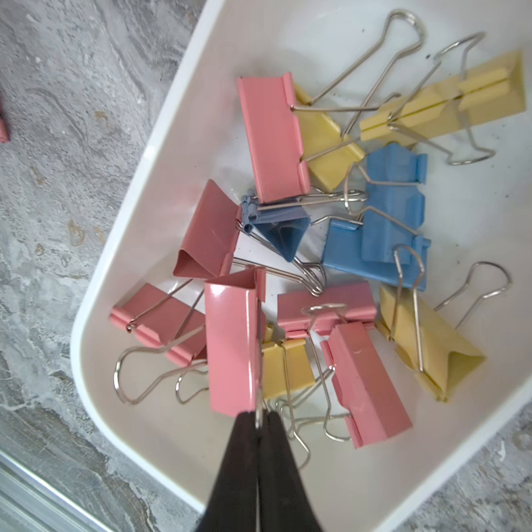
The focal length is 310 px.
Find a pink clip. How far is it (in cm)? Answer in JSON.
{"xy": [267, 95], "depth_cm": 13.2}
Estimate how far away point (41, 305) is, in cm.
22.5
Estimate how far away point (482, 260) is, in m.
0.159
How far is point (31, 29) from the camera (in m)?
0.184
